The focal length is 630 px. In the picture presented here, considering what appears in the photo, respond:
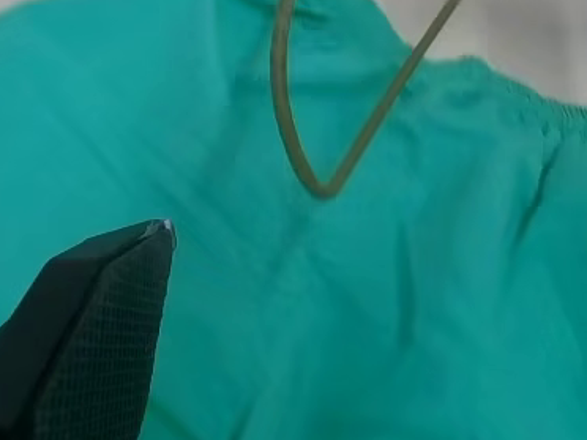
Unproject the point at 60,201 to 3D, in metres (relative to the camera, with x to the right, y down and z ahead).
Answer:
(-0.083, -0.007, 0.229)

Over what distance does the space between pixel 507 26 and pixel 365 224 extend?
22.0 centimetres

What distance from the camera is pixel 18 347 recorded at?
0.07m

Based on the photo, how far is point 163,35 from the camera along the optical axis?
0.920ft

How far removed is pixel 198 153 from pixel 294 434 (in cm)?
11.4

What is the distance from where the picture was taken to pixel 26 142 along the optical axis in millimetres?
240

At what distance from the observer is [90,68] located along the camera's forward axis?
0.27 meters

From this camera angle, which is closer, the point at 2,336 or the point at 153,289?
the point at 2,336

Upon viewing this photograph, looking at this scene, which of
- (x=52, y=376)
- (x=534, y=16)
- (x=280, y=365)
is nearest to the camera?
(x=52, y=376)

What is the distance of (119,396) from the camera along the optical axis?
0.08m

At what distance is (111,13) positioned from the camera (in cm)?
28.3

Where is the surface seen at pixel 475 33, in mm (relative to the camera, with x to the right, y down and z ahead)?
(113, -115, 371)

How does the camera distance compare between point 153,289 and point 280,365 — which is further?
point 280,365

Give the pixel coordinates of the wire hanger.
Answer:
(281, 87)

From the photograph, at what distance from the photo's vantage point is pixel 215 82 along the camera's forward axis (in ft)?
0.89

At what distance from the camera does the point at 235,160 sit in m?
0.25

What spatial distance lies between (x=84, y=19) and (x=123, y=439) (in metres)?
0.24
